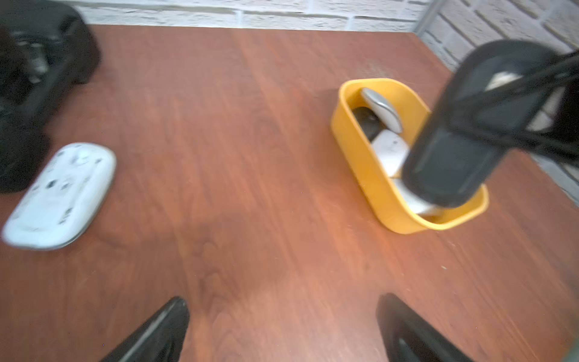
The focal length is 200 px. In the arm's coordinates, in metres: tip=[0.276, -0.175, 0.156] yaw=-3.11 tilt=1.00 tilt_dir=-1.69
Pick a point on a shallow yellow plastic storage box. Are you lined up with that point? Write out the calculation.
Shallow yellow plastic storage box: at (399, 219)
Where the gripper would land if lowered straight down: (255, 304)
Gap right in the image ≈ 0.180 m
Gap up in the image ≈ 0.091 m
Image right, in the arm's axes = (cos(yaw), sin(yaw)) = (cos(-3.11), sin(-3.11)) = (-1.000, -0.032)
Image up, in the arm's axes = (-sin(yaw), cos(yaw)) = (0.032, -1.000)
Move = gap right × image right + gap up × image up = 0.180 × (-1.000, -0.032) + 0.091 × (0.032, -1.000) = (-0.177, -0.097) m
Goal = tip + move = (0.276, -0.175) + (-0.177, -0.097) = (0.099, -0.272) m
Distance to move = √((-0.177)² + (-0.097)²) = 0.202 m
Lined up (within 0.02 m)? 0.202 ≥ 0.02, so no
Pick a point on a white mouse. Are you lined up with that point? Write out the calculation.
White mouse: at (53, 214)
Where the gripper would land if lowered straight down: (255, 304)
Gap right in the image ≈ -0.199 m
Gap up in the image ≈ 0.070 m
Image right, in the arm's axes = (cos(yaw), sin(yaw)) = (cos(-3.11), sin(-3.11)) = (-1.000, -0.032)
Image up, in the arm's axes = (-sin(yaw), cos(yaw)) = (0.032, -1.000)
Move = gap right × image right + gap up × image up = -0.199 × (-1.000, -0.032) + 0.070 × (0.032, -1.000) = (0.201, -0.064) m
Goal = tip + move = (0.276, -0.175) + (0.201, -0.064) = (0.477, -0.239) m
Distance to move = √(0.201² + (-0.064)²) = 0.211 m
Lined up (within 0.02 m)? 0.211 ≥ 0.02, so no
